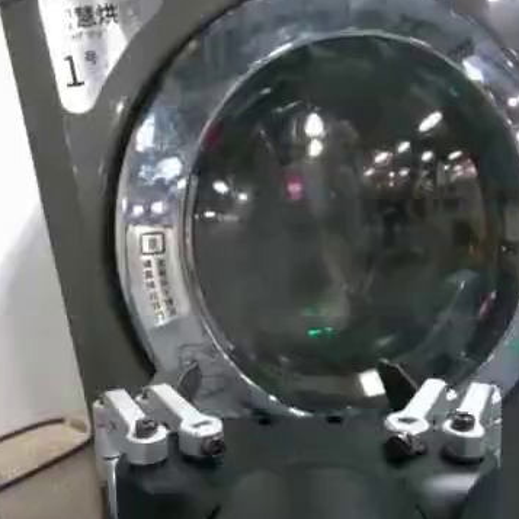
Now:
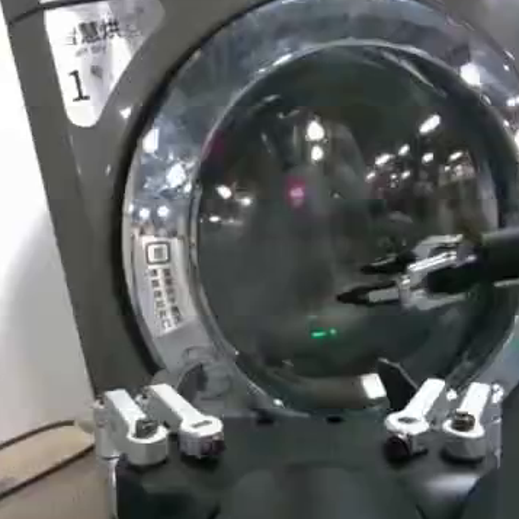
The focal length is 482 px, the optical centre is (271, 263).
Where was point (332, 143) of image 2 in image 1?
[331, 138]
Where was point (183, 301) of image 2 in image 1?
[178, 294]
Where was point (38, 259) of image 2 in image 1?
[30, 256]
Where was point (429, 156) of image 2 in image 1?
[429, 154]
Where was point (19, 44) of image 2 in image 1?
[13, 29]
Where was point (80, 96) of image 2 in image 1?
[75, 82]
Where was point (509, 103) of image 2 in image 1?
[512, 102]
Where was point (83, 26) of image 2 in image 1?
[78, 10]
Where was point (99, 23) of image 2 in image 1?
[95, 8]
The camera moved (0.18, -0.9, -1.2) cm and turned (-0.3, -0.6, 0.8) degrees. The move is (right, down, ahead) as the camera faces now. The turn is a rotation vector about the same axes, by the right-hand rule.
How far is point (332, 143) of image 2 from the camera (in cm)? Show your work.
Same point in image 1: (331, 138)
Lens distortion: small
Corrected for the turn = (331, 138) rotated by (0.3, 0.6, -0.8) degrees = (334, 134)
Parallax in y = 134 - 143 = -9 px, too small to triangulate
Depth ≈ 56.7 cm
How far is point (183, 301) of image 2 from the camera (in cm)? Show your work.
Same point in image 1: (178, 294)
Lens distortion: small
Corrected for the turn = (178, 294) rotated by (0.3, 0.6, -0.8) degrees = (184, 293)
Parallax in y = 293 - 301 = -8 px, too small to triangulate
Depth ≈ 50.7 cm
